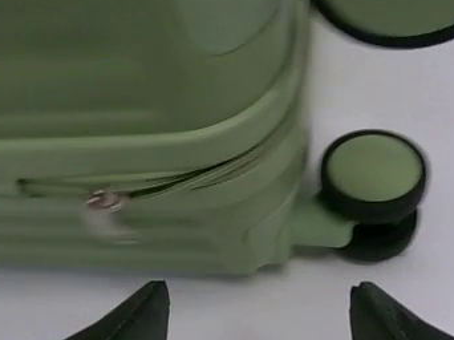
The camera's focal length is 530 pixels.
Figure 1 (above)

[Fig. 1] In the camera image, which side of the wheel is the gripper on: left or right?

left

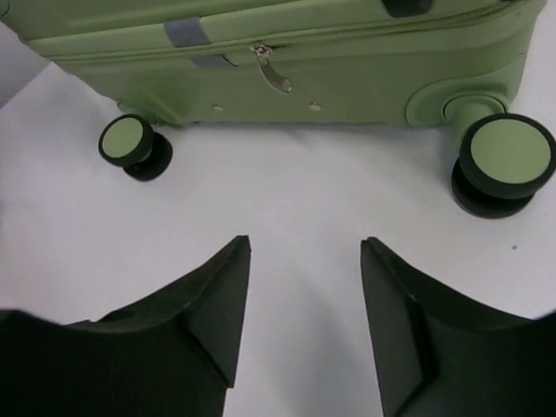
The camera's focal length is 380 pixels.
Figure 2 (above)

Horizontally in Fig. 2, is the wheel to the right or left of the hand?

left

